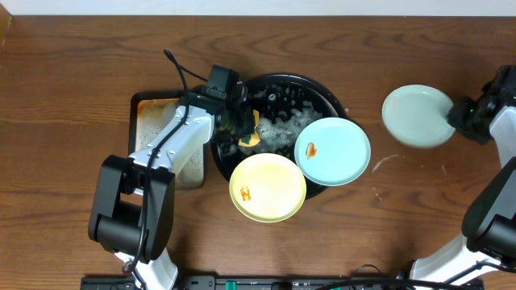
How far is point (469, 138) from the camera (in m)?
0.823
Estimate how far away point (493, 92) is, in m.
0.708
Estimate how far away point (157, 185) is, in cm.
46.1
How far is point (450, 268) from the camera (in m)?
0.577
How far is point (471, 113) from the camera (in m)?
0.762
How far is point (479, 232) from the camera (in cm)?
48.3
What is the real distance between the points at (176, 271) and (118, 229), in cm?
26.0
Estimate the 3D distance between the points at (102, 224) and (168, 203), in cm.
8.9
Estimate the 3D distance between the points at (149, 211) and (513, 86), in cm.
67.3
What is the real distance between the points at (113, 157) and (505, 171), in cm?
51.3
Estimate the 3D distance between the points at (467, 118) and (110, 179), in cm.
70.3
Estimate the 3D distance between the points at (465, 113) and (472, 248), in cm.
38.0
